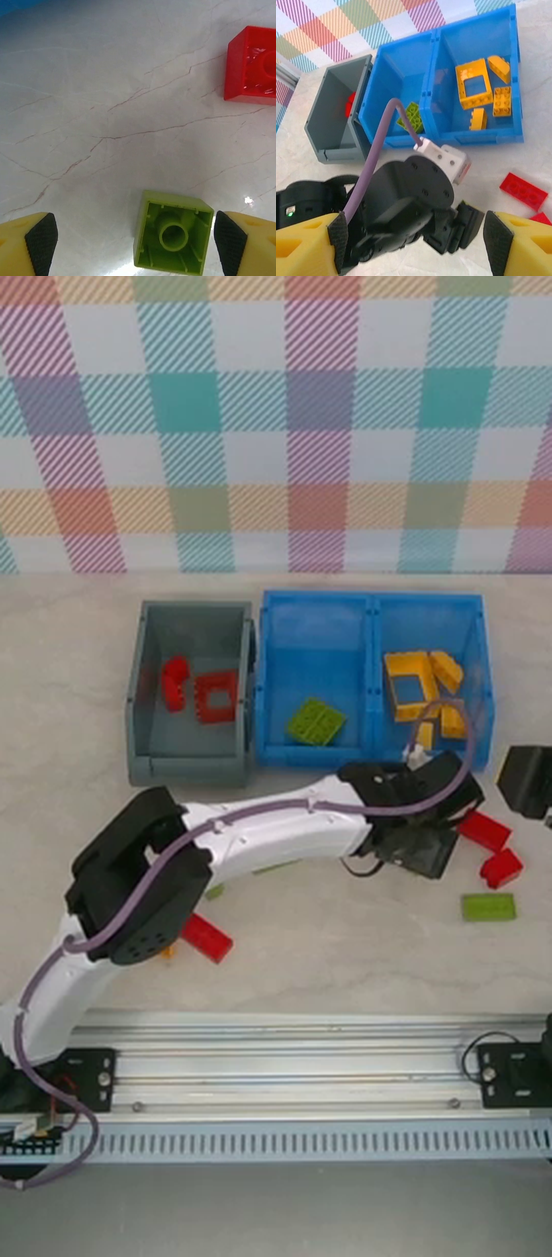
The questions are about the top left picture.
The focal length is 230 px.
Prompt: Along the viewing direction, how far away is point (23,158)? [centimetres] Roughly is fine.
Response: Close to 12 cm.

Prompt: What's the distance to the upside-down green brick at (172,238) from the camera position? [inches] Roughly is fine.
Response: The upside-down green brick at (172,238) sits about 4 in away.

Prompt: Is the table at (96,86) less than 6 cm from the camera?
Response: no

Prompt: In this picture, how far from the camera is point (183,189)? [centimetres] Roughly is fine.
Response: Roughly 13 cm from the viewpoint.

